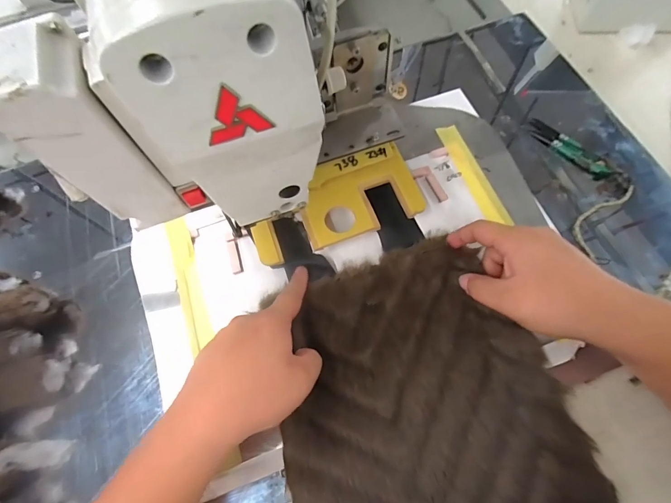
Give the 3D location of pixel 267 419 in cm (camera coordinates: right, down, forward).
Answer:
(-4.8, 12.0, 25.4)

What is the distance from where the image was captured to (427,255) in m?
0.363

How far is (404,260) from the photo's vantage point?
361mm

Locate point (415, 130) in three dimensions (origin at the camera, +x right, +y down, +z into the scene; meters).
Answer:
(0.100, -0.150, 0.444)

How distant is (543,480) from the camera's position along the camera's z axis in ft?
0.947

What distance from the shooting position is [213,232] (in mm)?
400

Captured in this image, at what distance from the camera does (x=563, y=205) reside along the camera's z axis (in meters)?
0.396

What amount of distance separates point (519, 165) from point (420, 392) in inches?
11.05

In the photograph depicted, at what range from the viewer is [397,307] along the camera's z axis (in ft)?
1.133

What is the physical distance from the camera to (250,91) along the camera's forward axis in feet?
0.613

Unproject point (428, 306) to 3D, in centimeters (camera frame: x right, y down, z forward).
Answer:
(8.9, 5.3, 34.3)

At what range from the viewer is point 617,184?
1.317ft

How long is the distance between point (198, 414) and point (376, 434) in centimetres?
15.1

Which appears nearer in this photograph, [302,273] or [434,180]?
[302,273]

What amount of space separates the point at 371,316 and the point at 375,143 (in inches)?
7.64

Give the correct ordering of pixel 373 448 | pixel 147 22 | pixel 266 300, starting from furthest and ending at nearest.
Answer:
pixel 266 300, pixel 373 448, pixel 147 22

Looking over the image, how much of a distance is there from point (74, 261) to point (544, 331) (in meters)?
0.475

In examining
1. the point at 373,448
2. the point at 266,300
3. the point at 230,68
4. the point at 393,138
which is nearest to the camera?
the point at 230,68

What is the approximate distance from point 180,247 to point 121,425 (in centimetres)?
17.9

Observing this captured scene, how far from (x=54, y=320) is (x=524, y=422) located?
45.9 cm

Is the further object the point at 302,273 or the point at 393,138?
the point at 393,138

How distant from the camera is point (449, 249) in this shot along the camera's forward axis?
0.361 m

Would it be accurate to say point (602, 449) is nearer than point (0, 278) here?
Yes
